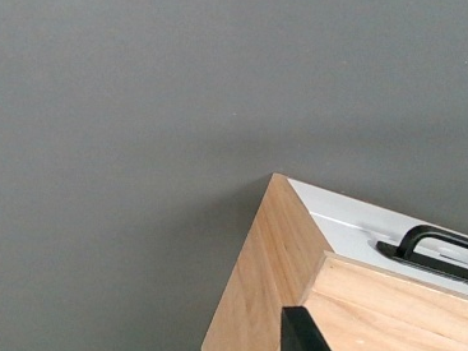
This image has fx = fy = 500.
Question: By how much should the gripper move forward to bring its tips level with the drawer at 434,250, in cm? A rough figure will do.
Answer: 28

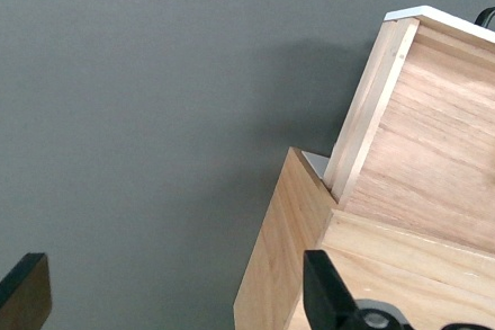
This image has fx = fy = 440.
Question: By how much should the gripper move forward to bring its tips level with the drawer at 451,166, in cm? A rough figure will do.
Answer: 30

